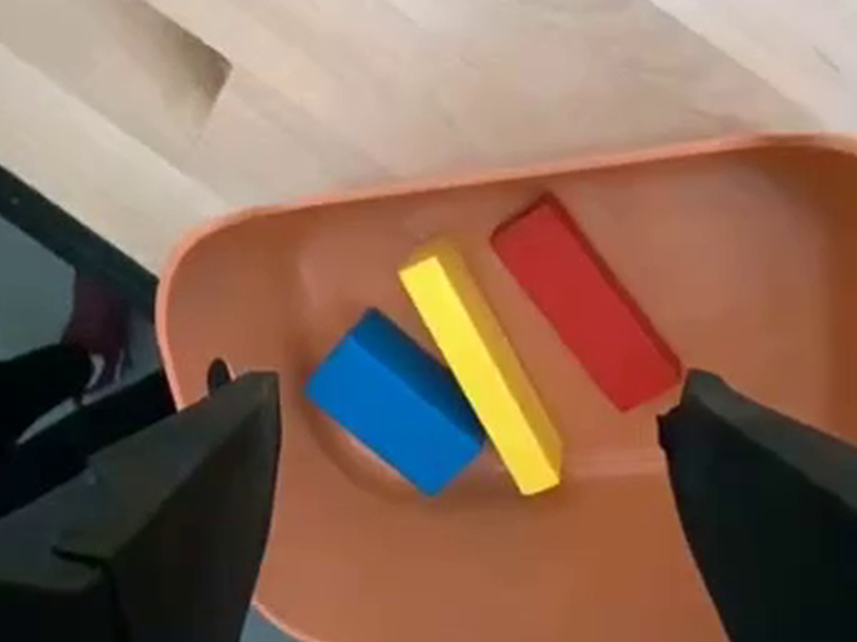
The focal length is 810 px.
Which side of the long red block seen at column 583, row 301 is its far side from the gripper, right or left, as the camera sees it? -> Right
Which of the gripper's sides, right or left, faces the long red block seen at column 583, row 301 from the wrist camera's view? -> Right
